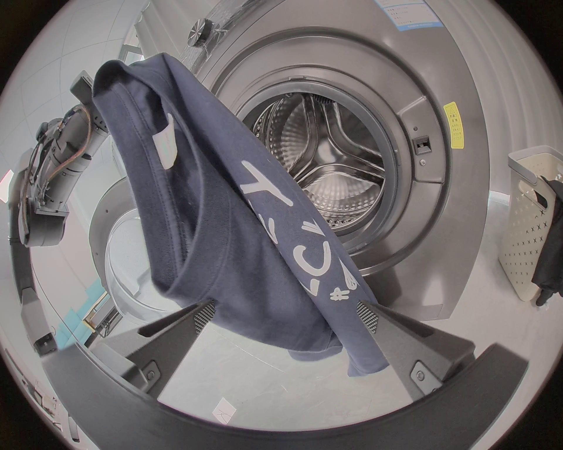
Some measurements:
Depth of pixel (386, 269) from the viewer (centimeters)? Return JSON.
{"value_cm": 25.0}
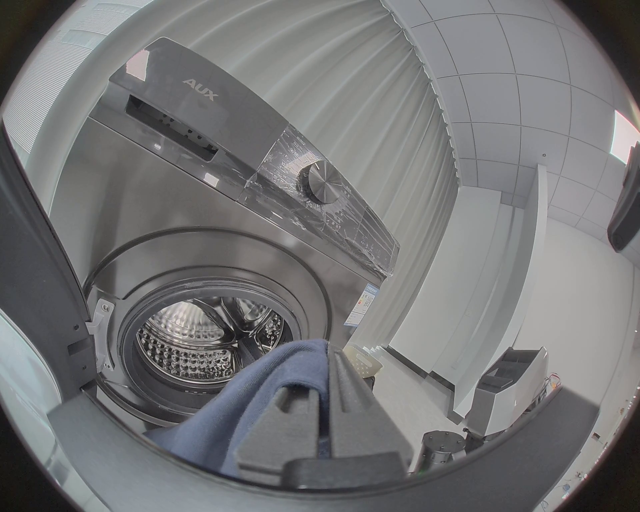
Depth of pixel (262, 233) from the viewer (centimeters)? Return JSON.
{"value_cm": 20.9}
